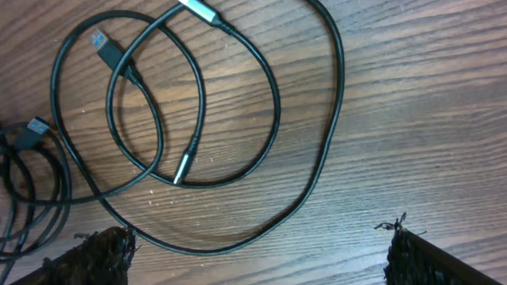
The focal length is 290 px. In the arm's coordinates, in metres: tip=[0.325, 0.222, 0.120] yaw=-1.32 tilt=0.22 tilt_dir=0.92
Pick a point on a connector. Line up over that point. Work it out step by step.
Connector: pixel (108, 48)
Going straight down, the gripper lands at: (289, 141)
Gap right in the image ≈ -0.137 m
Gap up in the image ≈ 0.067 m
Image right, in the arm's axes = (cos(yaw), sin(yaw)) = (cos(-1.32), sin(-1.32)) = (0.248, -0.969)
Image up, in the arm's axes = (-sin(yaw), cos(yaw)) = (0.969, 0.248)
Move = gap right · image right + gap up · image up = -0.137 · (0.248, -0.969) + 0.067 · (0.969, 0.248) = (0.031, 0.149) m
Goal = tip + move = (0.325, 0.222) + (0.031, 0.149) = (0.356, 0.371) m
Distance to move = √(0.031² + 0.149²) = 0.152 m
Lined up before the move (within 0.02 m)? 0.152 ≥ 0.02, so no
